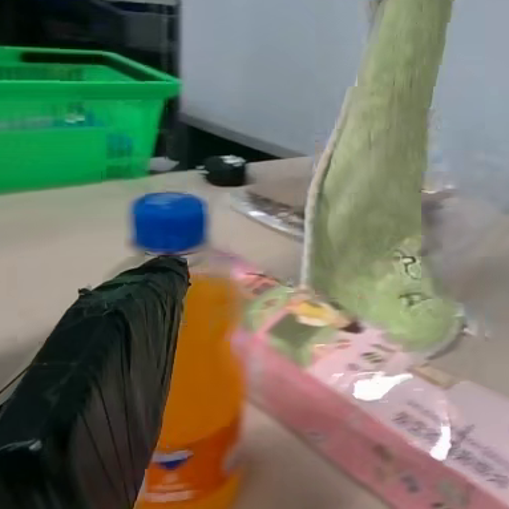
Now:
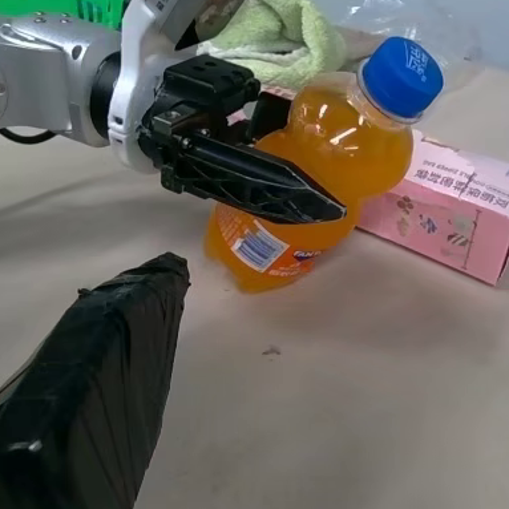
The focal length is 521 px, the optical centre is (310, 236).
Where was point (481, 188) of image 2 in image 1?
[477, 451]
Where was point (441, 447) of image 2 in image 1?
out of view
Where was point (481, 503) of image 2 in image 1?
out of view
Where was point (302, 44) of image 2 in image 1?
hidden
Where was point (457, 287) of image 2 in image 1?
out of view
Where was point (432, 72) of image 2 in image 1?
moved
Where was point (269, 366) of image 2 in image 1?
out of view
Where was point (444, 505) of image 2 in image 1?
out of view
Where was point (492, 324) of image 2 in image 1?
out of view
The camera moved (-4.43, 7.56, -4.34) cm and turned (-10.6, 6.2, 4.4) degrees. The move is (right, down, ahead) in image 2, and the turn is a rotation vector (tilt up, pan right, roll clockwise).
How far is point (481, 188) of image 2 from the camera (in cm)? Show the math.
Same point in image 1: (477, 451)
Lens distortion: small
With the camera's turn undone = (477, 451) rotated by (10.6, -6.2, -4.4) degrees = (421, 331)
Shift in y = 331 - 188 = 143 px
Pixels from centre = 331 - 236 = 95 px
Depth = (focal length · move down - pixels from centre · move ahead) / shift = (521 · 7.56 - 95 · (-4.34)) / 143 = (3938.76 - (-412.3)) / 143 = 4351.06 / 143 = 30.4 cm
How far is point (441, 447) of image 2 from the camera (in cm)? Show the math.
Same point in image 1: out of view, so can't triangulate
Estimated depth ≈ 21.1 cm
